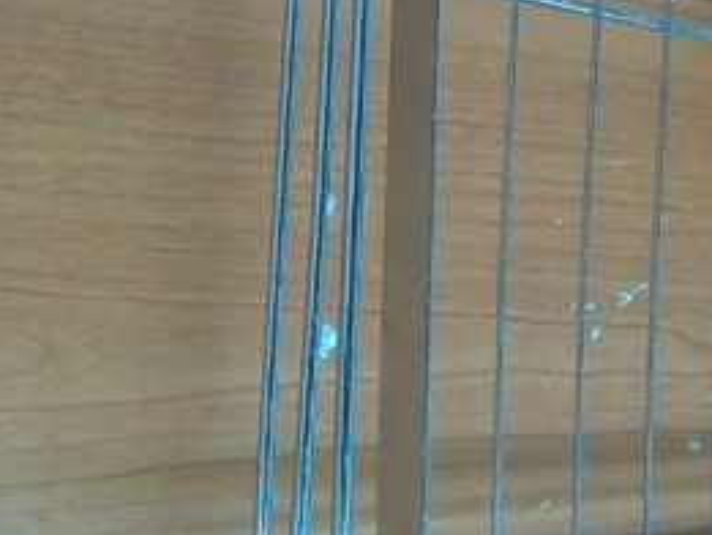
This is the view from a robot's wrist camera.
Query: How far is the surface at [306, 61] from me, looking through this camera?
Result: Close to 29.4 cm.
Query: i need the depth for the surface at [342, 342]
Result: Its depth is about 29.8 cm.
Query: How far away from the viewer does the surface at [361, 315] sit?
Result: The surface at [361, 315] sits about 30.5 cm away.
Query: If I'm looking through this camera, how far away is the surface at [347, 353]?
Result: Around 29.8 cm.
Query: depth from camera for the surface at [593, 397]
Result: It's 35.1 cm away.
Query: Of the two, the surface at [140, 405] and the surface at [503, 252], which is closest to the camera?
Result: The surface at [140, 405] is nearer.
